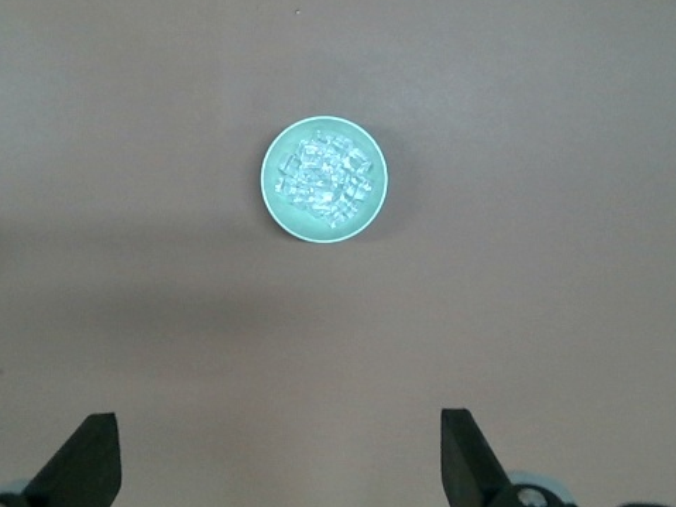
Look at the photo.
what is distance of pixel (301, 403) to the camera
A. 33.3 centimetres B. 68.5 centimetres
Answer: B.
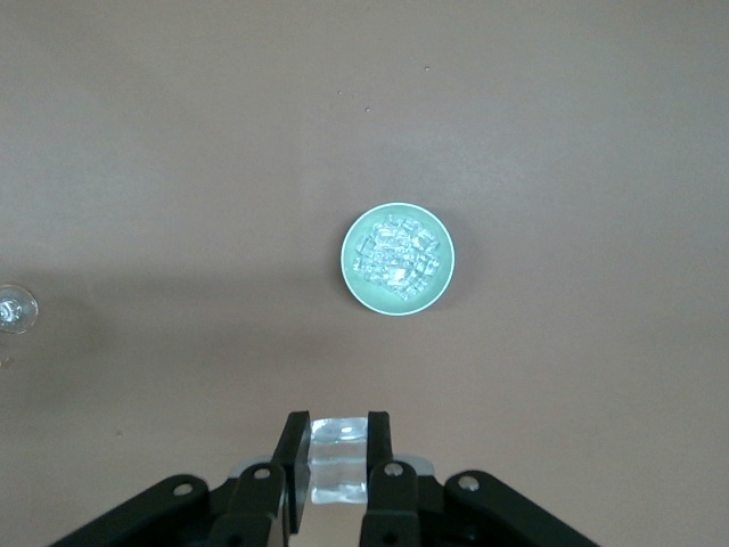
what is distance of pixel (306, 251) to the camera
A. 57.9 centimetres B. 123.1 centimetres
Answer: A.
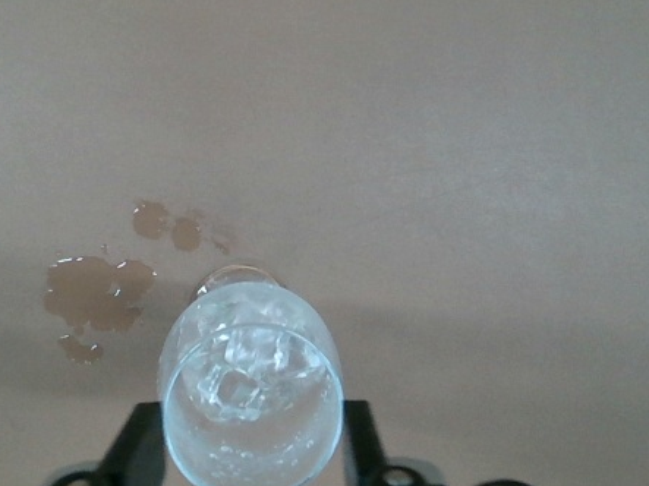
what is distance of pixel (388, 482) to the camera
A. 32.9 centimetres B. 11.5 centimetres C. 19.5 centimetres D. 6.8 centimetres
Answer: B.
